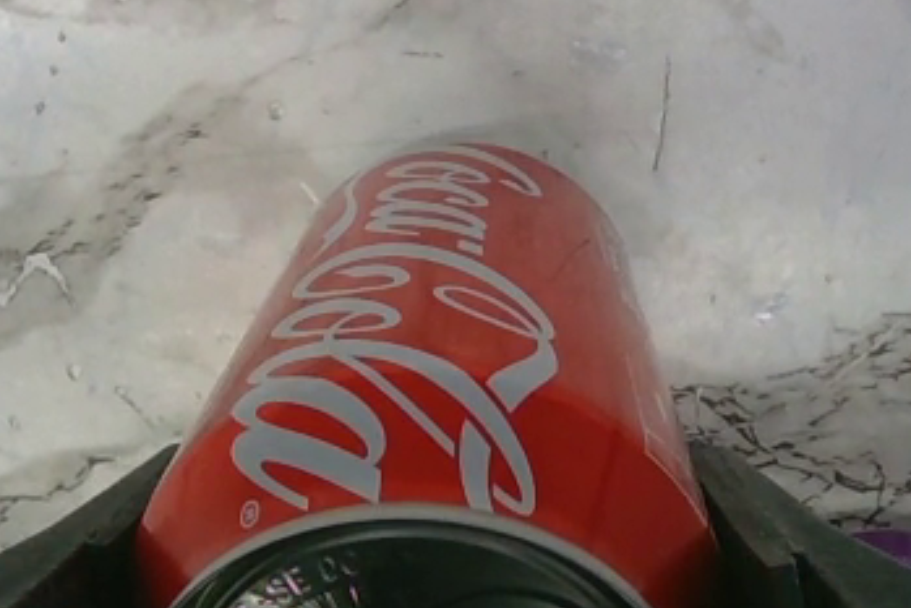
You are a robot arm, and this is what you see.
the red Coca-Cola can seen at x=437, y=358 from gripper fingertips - 4.6 cm
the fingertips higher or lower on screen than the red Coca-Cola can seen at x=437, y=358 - lower
